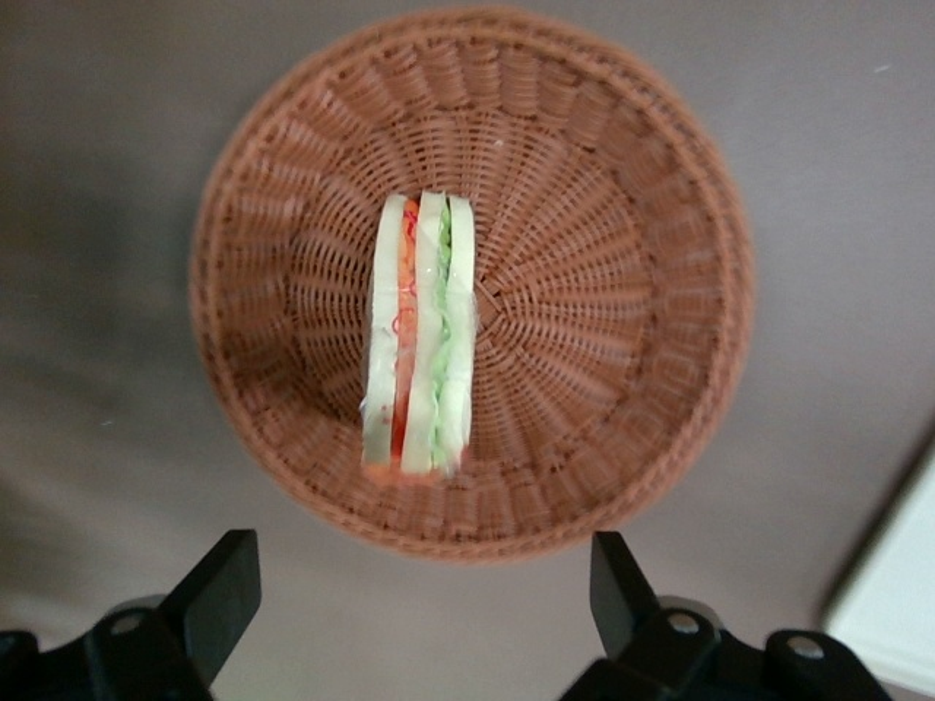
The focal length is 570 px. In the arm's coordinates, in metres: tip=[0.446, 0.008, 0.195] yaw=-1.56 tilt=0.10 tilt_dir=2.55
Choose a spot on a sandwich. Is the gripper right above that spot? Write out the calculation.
Sandwich: pixel (421, 336)
Going straight down, the gripper lands at: (454, 425)
Gap right in the image ≈ -0.016 m
Gap up in the image ≈ 0.037 m
Image right, in the arm's axes = (cos(yaw), sin(yaw)) = (cos(-1.56), sin(-1.56)) = (0.011, -1.000)
Image up, in the arm's axes = (-sin(yaw), cos(yaw)) = (1.000, 0.011)
Move = gap right × image right + gap up × image up = -0.016 × (0.011, -1.000) + 0.037 × (1.000, 0.011) = (0.037, 0.016) m
Goal = tip + move = (0.446, 0.008) + (0.037, 0.016) = (0.483, 0.024) m
Length of the move = √(0.037² + 0.016²) = 0.040 m
Lined up (within 0.02 m)? 0.040 ≥ 0.02, so no
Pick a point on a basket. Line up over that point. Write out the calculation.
Basket: pixel (658, 175)
Going straight down, the gripper lands at: (454, 425)
Gap right in the image ≈ 0.101 m
Gap up in the image ≈ 0.110 m
Image right, in the arm's axes = (cos(yaw), sin(yaw)) = (cos(-1.56), sin(-1.56)) = (0.011, -1.000)
Image up, in the arm's axes = (-sin(yaw), cos(yaw)) = (1.000, 0.011)
Move = gap right × image right + gap up × image up = 0.101 × (0.011, -1.000) + 0.110 × (1.000, 0.011) = (0.111, -0.100) m
Goal = tip + move = (0.446, 0.008) + (0.111, -0.100) = (0.557, -0.092) m
Length of the move = √(0.111² + (-0.100)²) = 0.149 m
Lined up before moving (within 0.02 m)? 0.149 ≥ 0.02, so no
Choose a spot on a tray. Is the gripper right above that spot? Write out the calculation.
Tray: pixel (894, 586)
Going straight down, the gripper lands at: (454, 425)
Gap right in the image ≈ 0.292 m
Gap up in the image ≈ -0.159 m
Image right, in the arm's axes = (cos(yaw), sin(yaw)) = (cos(-1.56), sin(-1.56)) = (0.011, -1.000)
Image up, in the arm's axes = (-sin(yaw), cos(yaw)) = (1.000, 0.011)
Move = gap right × image right + gap up × image up = 0.292 × (0.011, -1.000) + (-0.159) × (1.000, 0.011) = (-0.156, -0.294) m
Goal = tip + move = (0.446, 0.008) + (-0.156, -0.294) = (0.290, -0.286) m
Length of the move = √((-0.156)² + (-0.294)²) = 0.333 m
Lined up (within 0.02 m)? 0.333 ≥ 0.02, so no
